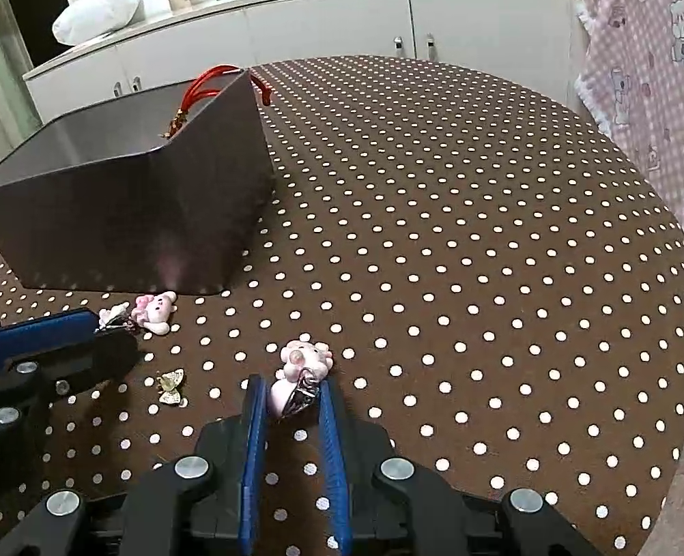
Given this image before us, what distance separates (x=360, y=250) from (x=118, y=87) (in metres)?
1.104

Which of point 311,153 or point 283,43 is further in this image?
point 283,43

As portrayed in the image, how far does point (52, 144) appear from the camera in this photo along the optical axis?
211 mm

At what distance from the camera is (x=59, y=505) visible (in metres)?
0.056

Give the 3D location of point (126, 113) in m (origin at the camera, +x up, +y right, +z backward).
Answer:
(0.097, -0.122, -0.208)

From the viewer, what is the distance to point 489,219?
0.597 feet

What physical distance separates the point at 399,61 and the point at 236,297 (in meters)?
0.334

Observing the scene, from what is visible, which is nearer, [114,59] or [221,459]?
[221,459]

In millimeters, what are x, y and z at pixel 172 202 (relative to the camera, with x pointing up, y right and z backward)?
(27, -59, -138)

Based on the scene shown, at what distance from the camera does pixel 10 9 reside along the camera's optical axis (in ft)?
4.760

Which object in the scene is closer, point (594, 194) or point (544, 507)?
point (544, 507)

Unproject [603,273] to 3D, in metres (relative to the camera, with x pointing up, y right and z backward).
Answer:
(0.002, 0.107, -0.149)

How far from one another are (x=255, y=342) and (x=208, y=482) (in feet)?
0.259

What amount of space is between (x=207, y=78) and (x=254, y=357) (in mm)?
139

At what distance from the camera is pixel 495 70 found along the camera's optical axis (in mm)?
832

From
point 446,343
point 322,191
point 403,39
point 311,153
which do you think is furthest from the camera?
point 403,39

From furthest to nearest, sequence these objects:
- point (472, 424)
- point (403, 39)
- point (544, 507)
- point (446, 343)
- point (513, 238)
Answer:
point (403, 39) > point (513, 238) > point (446, 343) > point (472, 424) > point (544, 507)

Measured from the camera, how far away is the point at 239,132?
177 mm

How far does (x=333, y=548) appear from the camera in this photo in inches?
3.70

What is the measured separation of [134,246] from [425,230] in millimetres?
123

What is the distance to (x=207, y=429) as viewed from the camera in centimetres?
8.9

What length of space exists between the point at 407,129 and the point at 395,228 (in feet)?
0.352

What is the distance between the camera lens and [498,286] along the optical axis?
0.503ft
